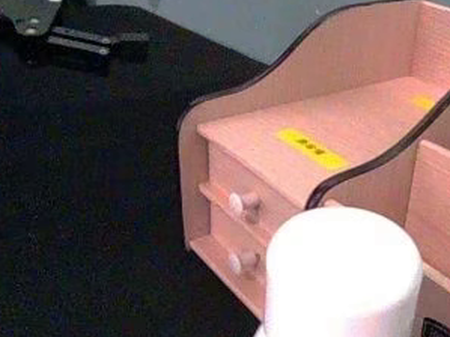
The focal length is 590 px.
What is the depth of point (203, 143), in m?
0.338
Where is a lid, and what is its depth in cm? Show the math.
Position in the image: (343, 270)
Edge pixels: (266, 290), (415, 297)
Apparent size = √((415 − 266)² + (297 − 290)²) = 149 px
Actual size ≈ 3.2 cm
Distance from the camera = focal length × actual size / apparent size = 590 × 3.2 / 149 = 12.7 cm
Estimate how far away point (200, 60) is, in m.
0.686
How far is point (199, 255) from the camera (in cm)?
35.9
